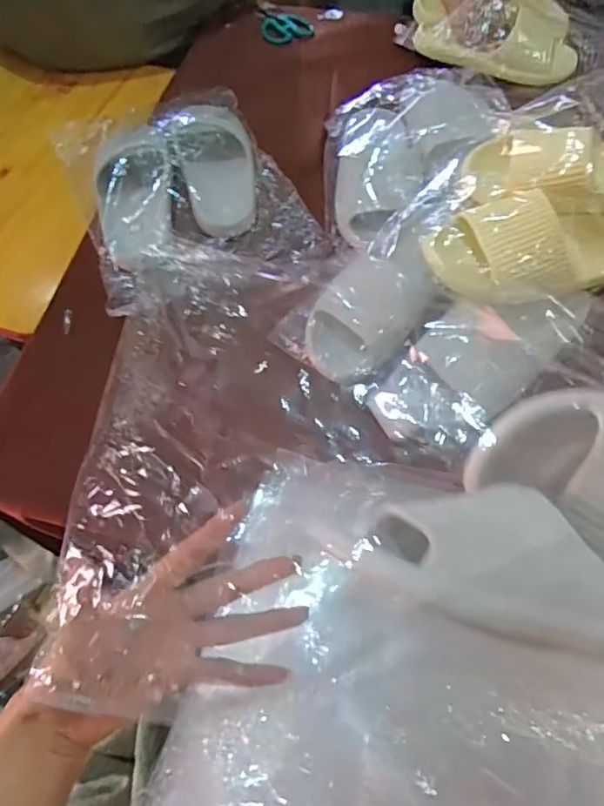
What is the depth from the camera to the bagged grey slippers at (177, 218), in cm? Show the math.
Edge pixels: (106, 310), (330, 241)
Physical span across the view ≈ 30.3 cm
Span in the image = sqrt((330 - 106)^2 + (310 - 241)^2) = 234 px
Focal length ≈ 570 px
Depth = focal length * physical span / span in the image = 570 * 30.3 / 234 = 73.8 cm
